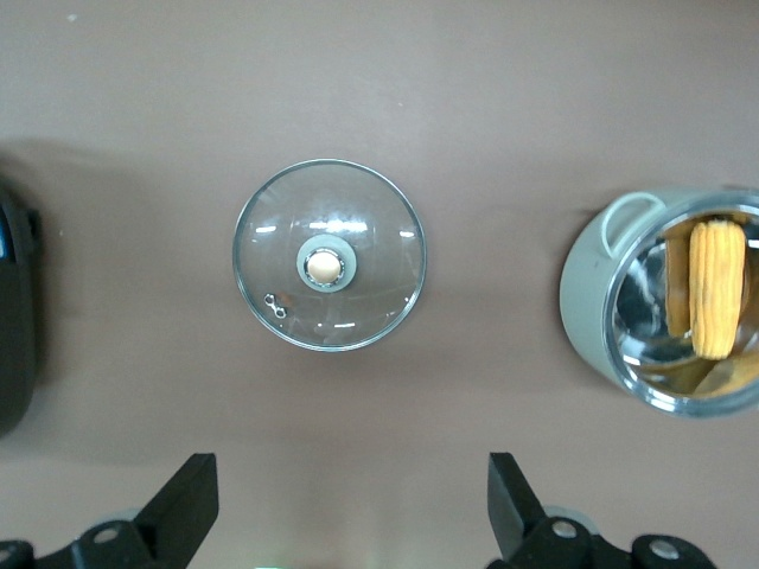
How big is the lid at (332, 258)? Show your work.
True size ≈ 23.6 cm
Opposite edges: (262, 188), (397, 323)
Apparent size = sqrt((397 - 262)^2 + (323 - 188)^2) = 191 px
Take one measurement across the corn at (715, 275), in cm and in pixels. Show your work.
True size ≈ 16.0 cm
Opposite edges: (710, 358), (719, 221)
Apparent size = sqrt((719 - 710)^2 + (358 - 221)^2) = 137 px
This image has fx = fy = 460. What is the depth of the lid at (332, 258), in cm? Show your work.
Depth = focal length * true size / apparent size = 460 * 23.6 / 191 = 56.8 cm
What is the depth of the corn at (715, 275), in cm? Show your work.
Depth = focal length * true size / apparent size = 460 * 16.0 / 137 = 53.7 cm
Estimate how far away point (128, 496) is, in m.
0.64
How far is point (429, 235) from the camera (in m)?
0.57
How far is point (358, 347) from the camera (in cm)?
60.0
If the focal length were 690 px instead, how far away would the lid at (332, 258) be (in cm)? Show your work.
Depth = focal length * true size / apparent size = 690 * 23.6 / 191 = 85.3 cm
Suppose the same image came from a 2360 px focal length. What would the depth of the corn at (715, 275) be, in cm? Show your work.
Depth = focal length * true size / apparent size = 2360 * 16.0 / 137 = 275.6 cm
